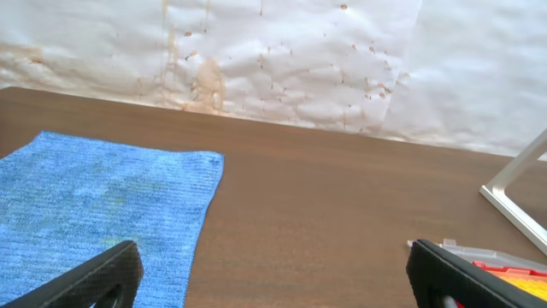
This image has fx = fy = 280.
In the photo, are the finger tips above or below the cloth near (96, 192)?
below
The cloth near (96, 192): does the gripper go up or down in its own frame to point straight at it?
down
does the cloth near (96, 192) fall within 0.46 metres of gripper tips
yes
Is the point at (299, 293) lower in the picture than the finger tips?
yes
